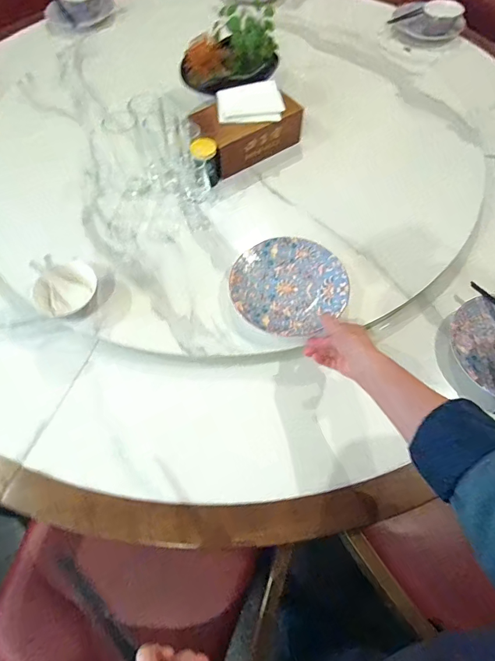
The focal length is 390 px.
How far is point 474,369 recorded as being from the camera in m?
0.659

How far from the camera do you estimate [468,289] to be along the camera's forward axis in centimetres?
74.0

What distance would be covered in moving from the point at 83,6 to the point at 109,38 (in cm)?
10.7

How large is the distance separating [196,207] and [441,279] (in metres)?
0.504

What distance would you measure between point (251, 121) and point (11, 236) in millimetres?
540

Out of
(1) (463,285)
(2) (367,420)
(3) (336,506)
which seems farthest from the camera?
(1) (463,285)

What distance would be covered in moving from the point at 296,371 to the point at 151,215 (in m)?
0.432

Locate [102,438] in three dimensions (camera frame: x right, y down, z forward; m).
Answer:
(-0.233, 0.173, 0.630)

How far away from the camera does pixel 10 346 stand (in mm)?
711

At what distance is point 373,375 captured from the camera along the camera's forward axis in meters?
0.513

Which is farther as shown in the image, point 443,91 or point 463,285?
point 443,91

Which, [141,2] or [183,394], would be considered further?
[141,2]

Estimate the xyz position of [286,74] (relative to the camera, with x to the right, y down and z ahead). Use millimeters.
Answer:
(106, -699, 1069)

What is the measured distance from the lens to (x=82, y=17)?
1.168 metres

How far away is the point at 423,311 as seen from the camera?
28.46 inches

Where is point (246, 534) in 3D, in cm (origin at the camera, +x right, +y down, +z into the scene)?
(-0.2, 29.4, 56.5)

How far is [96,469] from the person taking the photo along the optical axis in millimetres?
602

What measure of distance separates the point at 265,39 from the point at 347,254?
527mm

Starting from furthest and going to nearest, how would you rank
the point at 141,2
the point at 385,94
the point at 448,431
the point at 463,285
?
the point at 141,2 → the point at 385,94 → the point at 463,285 → the point at 448,431

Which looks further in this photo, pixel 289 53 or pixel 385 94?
pixel 289 53

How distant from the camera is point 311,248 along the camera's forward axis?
0.733 metres

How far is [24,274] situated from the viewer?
0.751 metres

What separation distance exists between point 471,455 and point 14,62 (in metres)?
1.418
